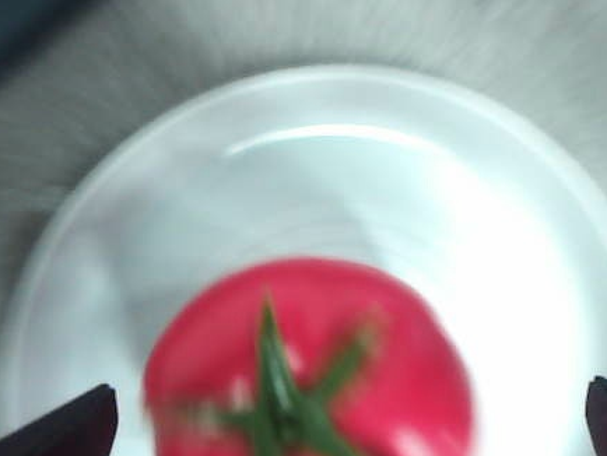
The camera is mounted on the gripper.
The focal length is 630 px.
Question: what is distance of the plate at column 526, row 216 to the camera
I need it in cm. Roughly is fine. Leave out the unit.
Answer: 19

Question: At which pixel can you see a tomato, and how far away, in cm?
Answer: column 316, row 411, 13 cm

